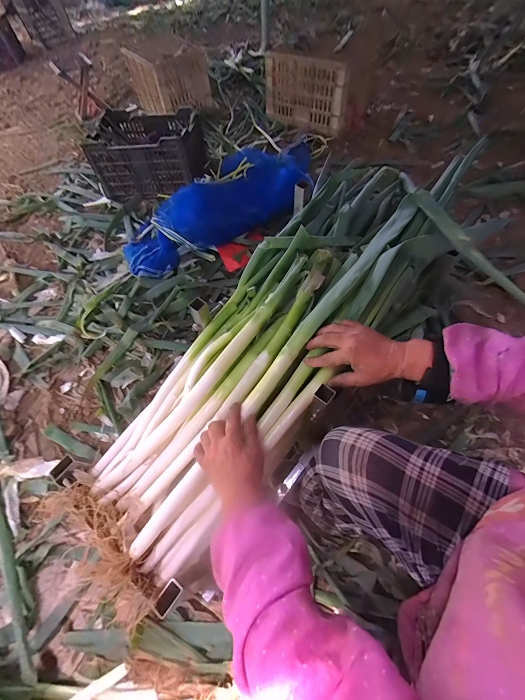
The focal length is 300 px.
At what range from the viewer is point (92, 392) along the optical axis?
0.939 metres

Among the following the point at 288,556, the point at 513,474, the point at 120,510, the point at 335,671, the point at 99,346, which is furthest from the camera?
the point at 99,346

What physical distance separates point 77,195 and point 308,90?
1.328 m

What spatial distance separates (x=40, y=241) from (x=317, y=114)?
1.598 m

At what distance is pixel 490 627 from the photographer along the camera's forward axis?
192 mm

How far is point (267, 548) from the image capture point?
12.85 inches

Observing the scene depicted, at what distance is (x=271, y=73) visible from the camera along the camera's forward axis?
169.3cm

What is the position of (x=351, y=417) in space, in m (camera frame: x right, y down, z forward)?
(0.259, 0.196, 0.884)

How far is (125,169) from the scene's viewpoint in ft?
4.482

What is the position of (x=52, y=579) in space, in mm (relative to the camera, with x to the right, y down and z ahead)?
(-481, 527, 694)

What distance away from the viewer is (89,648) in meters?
0.623

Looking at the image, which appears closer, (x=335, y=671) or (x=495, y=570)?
(x=495, y=570)

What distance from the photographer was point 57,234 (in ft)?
4.430

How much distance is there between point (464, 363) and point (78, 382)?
1.026m

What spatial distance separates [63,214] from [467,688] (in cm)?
181.7

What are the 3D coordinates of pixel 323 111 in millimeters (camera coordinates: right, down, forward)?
(340, -1331, 1694)

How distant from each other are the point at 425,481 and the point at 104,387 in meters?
0.909

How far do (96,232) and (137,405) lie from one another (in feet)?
2.916

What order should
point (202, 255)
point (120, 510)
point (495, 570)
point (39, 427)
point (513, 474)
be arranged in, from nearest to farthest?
point (495, 570), point (513, 474), point (120, 510), point (39, 427), point (202, 255)

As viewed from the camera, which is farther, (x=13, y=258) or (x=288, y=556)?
(x=13, y=258)

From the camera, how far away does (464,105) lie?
6.642ft

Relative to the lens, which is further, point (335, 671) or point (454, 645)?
point (335, 671)

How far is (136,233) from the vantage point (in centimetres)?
129.6
